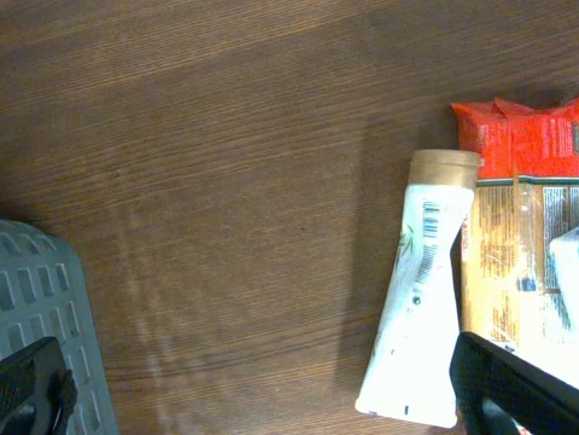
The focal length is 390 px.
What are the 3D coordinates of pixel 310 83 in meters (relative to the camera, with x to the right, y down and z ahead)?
(0.018, -0.116, 0.342)

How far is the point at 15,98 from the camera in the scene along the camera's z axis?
352 mm

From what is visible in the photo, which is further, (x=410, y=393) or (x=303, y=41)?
(x=303, y=41)

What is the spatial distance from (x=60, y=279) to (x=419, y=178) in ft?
0.94

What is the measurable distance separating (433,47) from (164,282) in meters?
0.31

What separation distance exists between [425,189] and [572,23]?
0.636ft

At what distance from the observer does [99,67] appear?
34.9 centimetres

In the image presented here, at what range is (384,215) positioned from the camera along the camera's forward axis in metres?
0.34

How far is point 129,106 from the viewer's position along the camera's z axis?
348 mm

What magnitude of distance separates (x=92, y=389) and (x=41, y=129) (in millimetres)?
240

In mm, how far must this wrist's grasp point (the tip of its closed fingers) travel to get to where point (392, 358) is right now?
246

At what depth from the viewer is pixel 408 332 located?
306mm

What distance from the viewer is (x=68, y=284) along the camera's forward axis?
1.021 ft

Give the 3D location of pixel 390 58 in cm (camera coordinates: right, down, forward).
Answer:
(8.5, -13.5, 33.9)

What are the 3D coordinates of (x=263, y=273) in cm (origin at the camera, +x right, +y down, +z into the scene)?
(-2.3, 4.9, 34.2)

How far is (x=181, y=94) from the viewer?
346 mm

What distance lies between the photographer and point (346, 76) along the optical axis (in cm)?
34.1

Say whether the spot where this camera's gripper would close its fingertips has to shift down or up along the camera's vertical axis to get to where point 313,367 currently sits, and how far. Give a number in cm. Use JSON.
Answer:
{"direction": "down", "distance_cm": 9.6}

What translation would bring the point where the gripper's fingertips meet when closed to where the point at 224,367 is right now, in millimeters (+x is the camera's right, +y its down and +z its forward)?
(-50, 99, 248)

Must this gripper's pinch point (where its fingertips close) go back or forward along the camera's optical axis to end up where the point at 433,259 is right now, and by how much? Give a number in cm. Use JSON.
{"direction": "forward", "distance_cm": 20.4}

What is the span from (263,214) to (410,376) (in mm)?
176

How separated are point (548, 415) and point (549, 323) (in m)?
0.28

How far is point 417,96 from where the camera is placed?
1.111 ft

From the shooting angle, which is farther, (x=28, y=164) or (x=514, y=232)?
(x=28, y=164)
